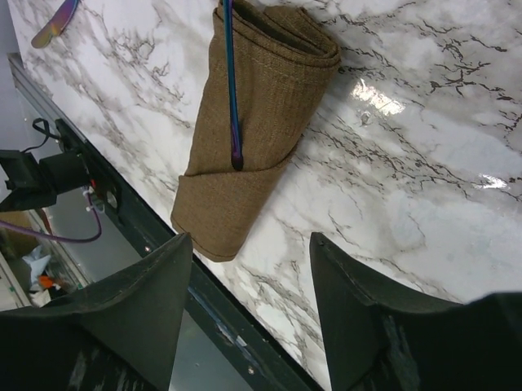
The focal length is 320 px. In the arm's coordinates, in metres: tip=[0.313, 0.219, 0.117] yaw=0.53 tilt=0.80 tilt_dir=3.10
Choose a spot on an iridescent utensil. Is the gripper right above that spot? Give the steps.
Iridescent utensil: at (60, 19)
Going straight down, the gripper lands at: (352, 173)
Offset right in the image ≈ -0.411 m
Offset up in the image ≈ 0.106 m
Image right, in the arm's axes = (cos(yaw), sin(yaw)) = (cos(0.53), sin(0.53)) = (0.863, 0.506)
Image up, in the arm's axes = (-sin(yaw), cos(yaw)) = (-0.506, 0.863)
Move = offset right × image right + offset up × image up = -0.411 × (0.863, 0.506) + 0.106 × (-0.506, 0.863) = (-0.408, -0.116) m
Goal = tip + move = (0.313, 0.219) + (-0.408, -0.116) = (-0.095, 0.103) m
Length of the move = √((-0.408)² + (-0.116)²) = 0.424 m
Lined up (within 0.02 m)? 0.424 ≥ 0.02, so no
